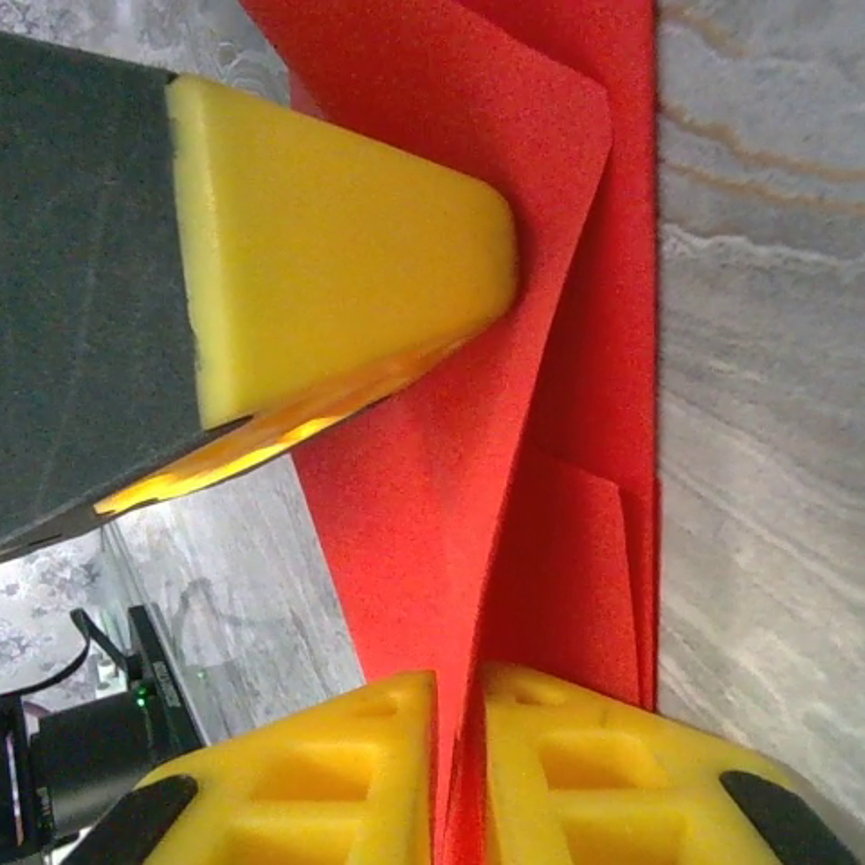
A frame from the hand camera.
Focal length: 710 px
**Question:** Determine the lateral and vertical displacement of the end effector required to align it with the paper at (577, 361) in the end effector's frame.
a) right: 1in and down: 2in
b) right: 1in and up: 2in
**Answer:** b) right: 1in and up: 2in

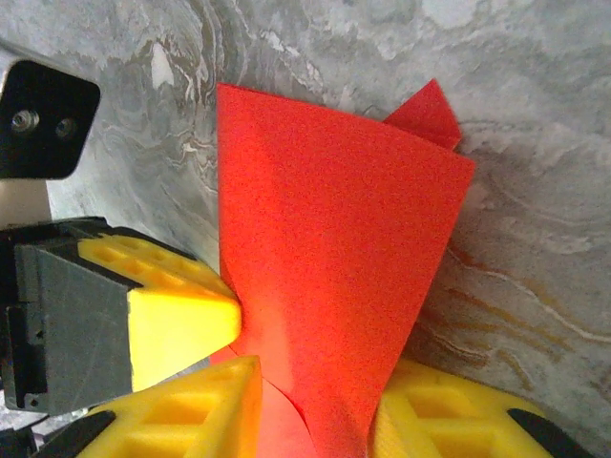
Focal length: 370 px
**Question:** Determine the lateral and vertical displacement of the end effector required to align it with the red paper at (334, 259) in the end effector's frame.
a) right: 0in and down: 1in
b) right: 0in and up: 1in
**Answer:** b) right: 0in and up: 1in

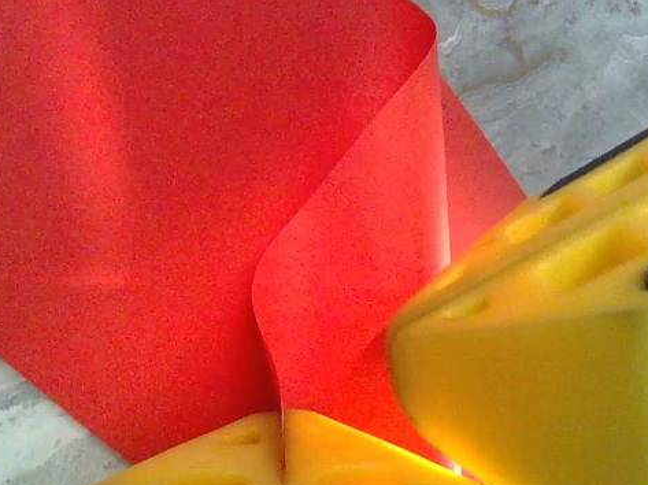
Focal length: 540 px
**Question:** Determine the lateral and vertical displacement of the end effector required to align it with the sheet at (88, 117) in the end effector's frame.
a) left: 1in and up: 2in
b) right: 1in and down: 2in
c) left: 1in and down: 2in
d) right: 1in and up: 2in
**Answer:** a) left: 1in and up: 2in

